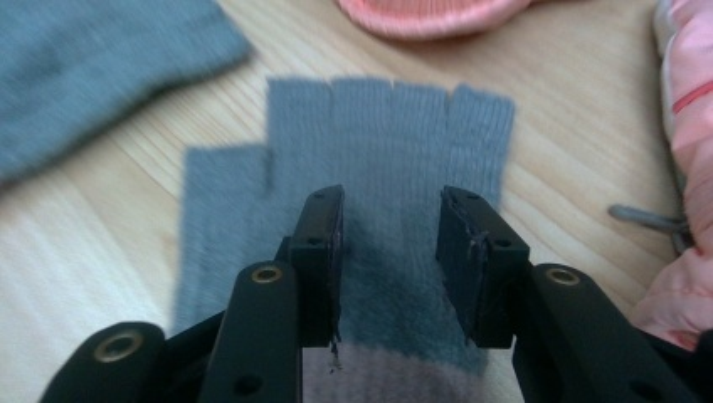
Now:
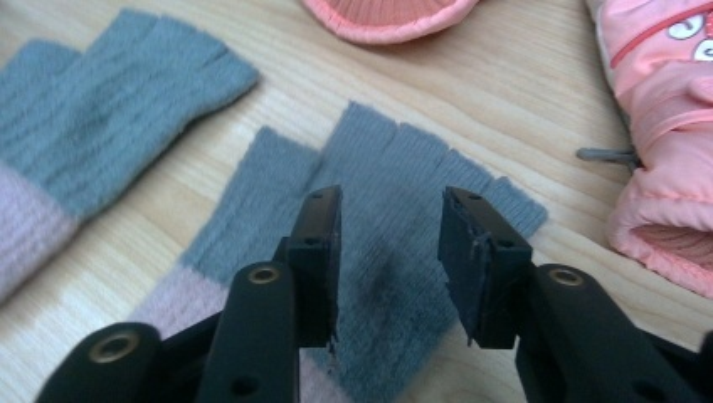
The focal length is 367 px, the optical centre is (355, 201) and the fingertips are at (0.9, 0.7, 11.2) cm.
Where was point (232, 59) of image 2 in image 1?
[224, 26]
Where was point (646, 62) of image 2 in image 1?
out of view
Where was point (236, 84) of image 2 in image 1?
[220, 55]
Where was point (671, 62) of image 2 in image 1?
out of view
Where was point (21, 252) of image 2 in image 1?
out of view
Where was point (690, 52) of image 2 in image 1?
out of view
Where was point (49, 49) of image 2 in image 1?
out of view
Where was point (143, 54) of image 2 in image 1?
[126, 2]
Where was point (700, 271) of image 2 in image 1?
out of view
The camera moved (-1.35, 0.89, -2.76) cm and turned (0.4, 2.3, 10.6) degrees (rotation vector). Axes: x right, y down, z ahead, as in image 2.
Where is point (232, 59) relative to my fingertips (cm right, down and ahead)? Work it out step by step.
In image 1: (224, 26)
Lens distortion: small
Without the rotation = (224, 26) rotated by (-0.4, -2.3, -10.6) degrees = (177, 55)
Shift in x = 177 − 232 = -55 px
Pixels from centre = 177 − 355 = -178 px
Depth = (focal length × move right − pixels from centre × move ahead) / shift = (367 × (-1.35) − (-178) × (-2.76)) / (-55) = (-495.45 − 491.28) / (-55) = -986.73 / (-55) = 17.9 cm
Right of the camera = (x − centre x) × depth / focal length = (232 − 355) × 17.9 / 367 = -6.0 cm
Down from the camera = (y − centre y) × depth / focal length = (59 − 201) × 17.9 / 367 = -6.9 cm
From the fingertips = (right, down, depth) − fingertips = (-6.0, -6.9, 17.9) − (0.9, 0.7, 11.2) = (-6.9, -7.6, 6.7) cm
Would closing now pinch that exact spot? no
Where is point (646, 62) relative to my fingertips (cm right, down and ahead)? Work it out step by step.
In image 1: out of view, so can't triangulate
Depth by eye ≈ 15.4 cm
Right of the camera = (x − centre x) × depth / focal length = (646 − 355) × 15.4 / 367 = 12.2 cm
Down from the camera = (y − centre y) × depth / focal length = (62 − 201) × 15.4 / 367 = -5.8 cm
From the fingertips = (right, down, depth) − fingertips = (12.2, -5.8, 15.4) − (0.9, 0.7, 11.2) = (11.3, -6.5, 4.2) cm
Would closing now pinch that exact spot? no
